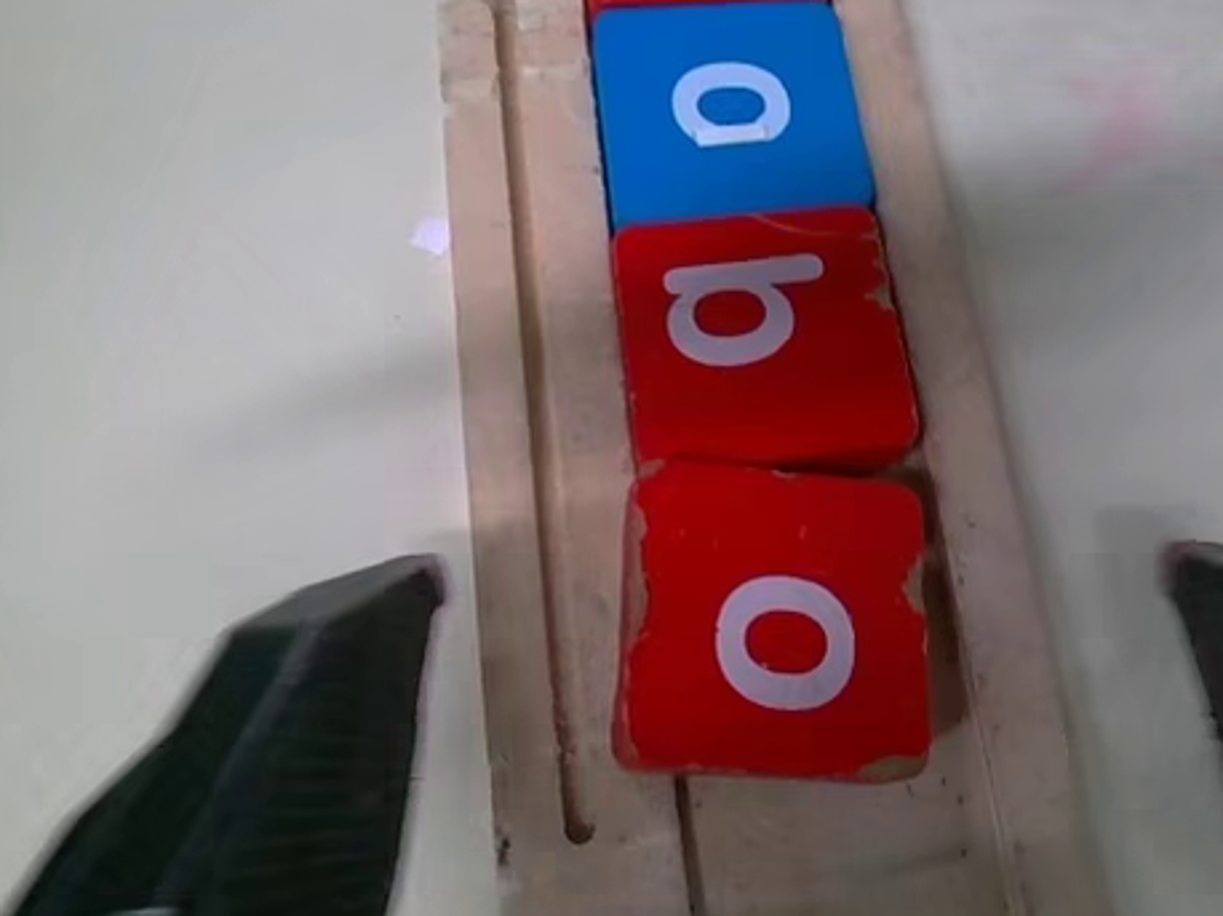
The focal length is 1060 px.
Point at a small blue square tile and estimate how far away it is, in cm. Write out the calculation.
Pixel: (730, 97)
Endpoints: (601, 119), (854, 99)
Apparent span = √((854 - 601)² + (119 - 99)²) = 254 px
Actual span ≈ 3.2 cm
Distance from the camera = focal length · actual span / apparent span = 1060 · 3.2 / 254 = 13.4 cm
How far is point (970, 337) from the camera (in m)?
0.139
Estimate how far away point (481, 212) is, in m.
0.139
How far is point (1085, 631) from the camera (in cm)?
12.8
